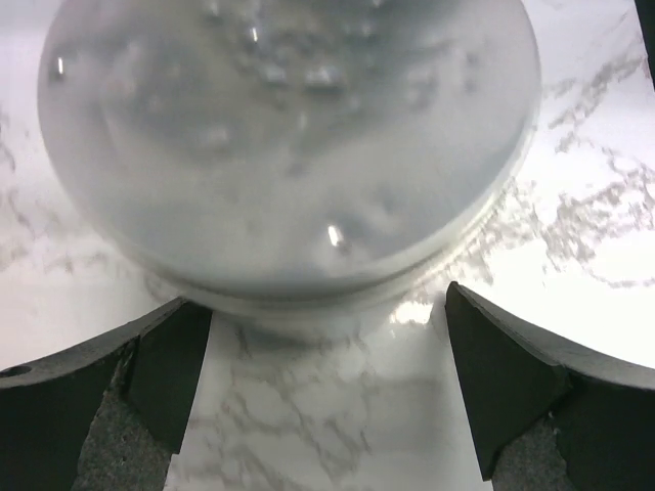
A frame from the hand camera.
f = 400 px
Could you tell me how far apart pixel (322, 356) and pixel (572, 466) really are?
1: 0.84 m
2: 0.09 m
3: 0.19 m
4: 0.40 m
2: 0.09 m
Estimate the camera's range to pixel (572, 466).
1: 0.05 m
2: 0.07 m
2: 0.07 m
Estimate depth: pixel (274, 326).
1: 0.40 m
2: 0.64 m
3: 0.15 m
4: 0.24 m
3: 0.15 m
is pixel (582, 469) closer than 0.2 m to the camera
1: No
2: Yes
2: Yes
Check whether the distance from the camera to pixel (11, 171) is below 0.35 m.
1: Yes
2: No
1: Yes
